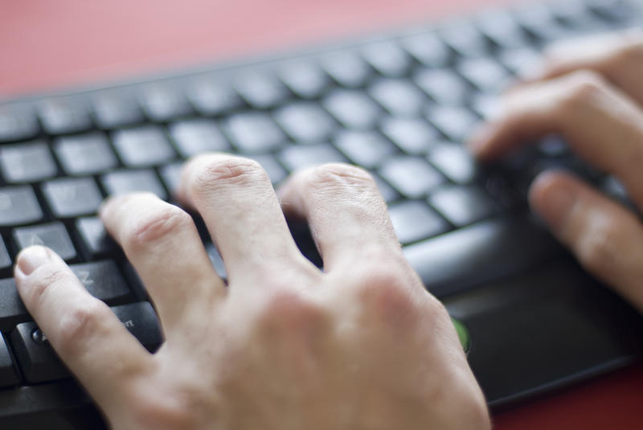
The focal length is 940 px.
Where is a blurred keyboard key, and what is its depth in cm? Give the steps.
Location: (463, 204)
Edge pixels: (428, 199), (499, 209)
Span in pixels = sqrt((499 - 428)^2 + (209 - 199)^2) = 72 px
Real span: about 1.9 cm
Distance = focal length * real span / span in pixels = 940 * 1.9 / 72 = 24.8 cm
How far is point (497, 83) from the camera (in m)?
0.293
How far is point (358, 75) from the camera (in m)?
0.288
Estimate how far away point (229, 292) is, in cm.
20.3
